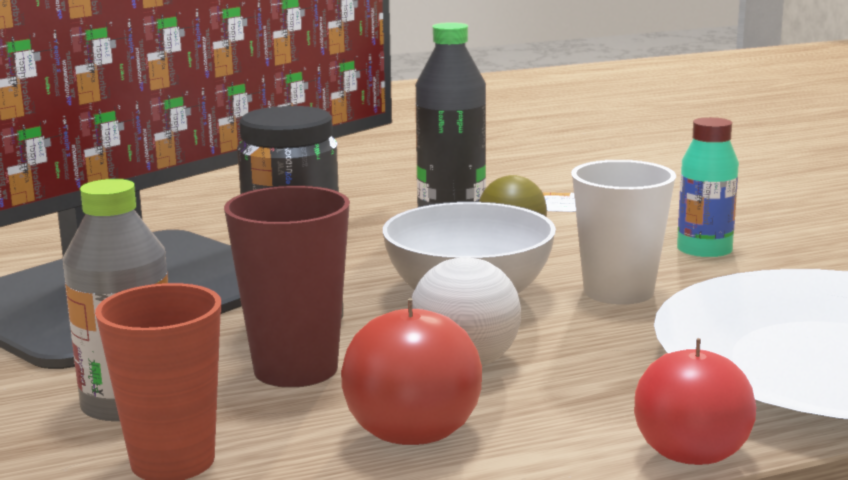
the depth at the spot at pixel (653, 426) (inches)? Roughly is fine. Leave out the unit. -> 26
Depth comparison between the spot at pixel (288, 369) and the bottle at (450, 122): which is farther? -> bottle at (450, 122)
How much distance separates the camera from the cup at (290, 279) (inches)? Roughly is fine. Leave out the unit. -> 29
